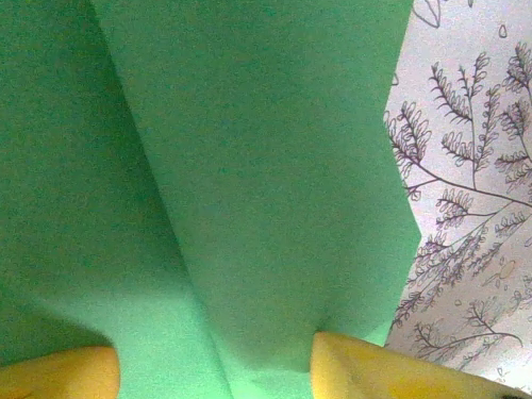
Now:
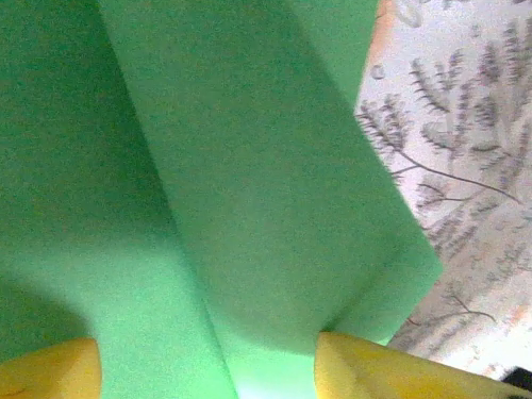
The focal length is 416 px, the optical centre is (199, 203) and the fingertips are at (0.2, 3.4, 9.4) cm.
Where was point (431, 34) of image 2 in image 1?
[453, 35]
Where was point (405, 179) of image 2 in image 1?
[423, 193]
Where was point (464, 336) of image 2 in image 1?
[488, 359]
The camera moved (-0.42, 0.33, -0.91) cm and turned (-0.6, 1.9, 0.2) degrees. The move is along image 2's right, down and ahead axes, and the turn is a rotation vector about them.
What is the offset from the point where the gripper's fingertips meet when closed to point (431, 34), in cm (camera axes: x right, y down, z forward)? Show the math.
Same point in image 1: (453, 35)
Lens distortion: small
Corrected for the turn = (453, 35) rotated by (0.6, -1.9, -0.2) degrees = (435, 32)
Parallax in x = 435 - 431 = 4 px, too small to triangulate
Depth ≈ 10.8 cm
Right of the camera = (x - centre x) × depth / focal length = (431 - 199) × 10.8 / 416 = 6.0 cm
Down from the camera = (y - centre y) × depth / focal length = (34 - 203) × 10.8 / 416 = -4.4 cm
Offset = (right, down, depth) - fingertips = (6.0, -4.4, 10.8) - (0.2, 3.4, 9.4) = (5.8, -7.8, 1.4) cm
If I closed now, would that point be between the fingertips? no
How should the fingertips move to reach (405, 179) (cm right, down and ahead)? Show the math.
Same point in image 1: (423, 193)
Lens distortion: small
Corrected for the turn = (423, 193) rotated by (0.6, -1.9, -0.2) degrees = (406, 188)
Parallax in y = 188 - 179 = 9 px, too small to triangulate
Depth ≈ 12.9 cm
Right of the camera = (x - centre x) × depth / focal length = (405 - 199) × 12.9 / 416 = 6.4 cm
Down from the camera = (y - centre y) × depth / focal length = (179 - 203) × 12.9 / 416 = -0.7 cm
Offset = (right, down, depth) - fingertips = (6.4, -0.7, 12.9) - (0.2, 3.4, 9.4) = (6.2, -4.1, 3.5) cm
If I closed now, would that point be between the fingertips? no
